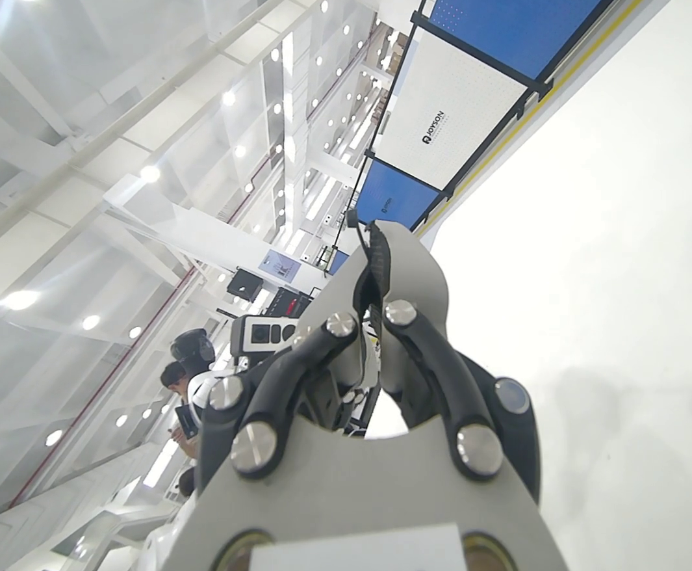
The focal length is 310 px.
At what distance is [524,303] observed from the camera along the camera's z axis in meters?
0.292

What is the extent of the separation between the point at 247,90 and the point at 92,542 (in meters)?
9.914

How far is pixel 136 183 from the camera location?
5007 millimetres

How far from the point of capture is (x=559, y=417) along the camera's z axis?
20.9cm

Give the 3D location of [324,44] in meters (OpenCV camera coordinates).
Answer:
(-0.554, -6.888, 7.537)

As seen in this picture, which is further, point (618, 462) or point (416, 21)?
point (416, 21)

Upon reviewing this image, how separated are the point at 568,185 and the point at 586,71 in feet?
6.375

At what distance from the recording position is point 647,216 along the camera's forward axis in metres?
0.190

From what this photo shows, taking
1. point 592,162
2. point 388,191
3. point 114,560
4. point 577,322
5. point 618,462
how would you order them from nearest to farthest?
point 618,462 → point 577,322 → point 592,162 → point 388,191 → point 114,560

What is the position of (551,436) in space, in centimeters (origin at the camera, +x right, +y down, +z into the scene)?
(15.1, 10.7, 20.9)

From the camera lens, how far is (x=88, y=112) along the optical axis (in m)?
5.285

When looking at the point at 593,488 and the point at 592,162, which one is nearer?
the point at 593,488

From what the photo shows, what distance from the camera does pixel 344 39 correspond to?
7.614m

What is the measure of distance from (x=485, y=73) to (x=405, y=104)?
70.7 cm

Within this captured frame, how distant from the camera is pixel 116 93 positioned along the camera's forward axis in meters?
5.427

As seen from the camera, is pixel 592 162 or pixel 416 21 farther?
pixel 416 21

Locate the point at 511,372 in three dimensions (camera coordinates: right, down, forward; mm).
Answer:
(162, 81, 277)

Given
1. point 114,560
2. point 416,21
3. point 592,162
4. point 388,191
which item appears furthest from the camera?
point 114,560

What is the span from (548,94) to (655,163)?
2298 millimetres

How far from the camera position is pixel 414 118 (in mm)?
2479

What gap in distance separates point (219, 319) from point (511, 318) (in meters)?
8.261

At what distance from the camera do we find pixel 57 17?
13.842ft

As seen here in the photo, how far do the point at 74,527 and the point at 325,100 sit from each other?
1119.6 centimetres
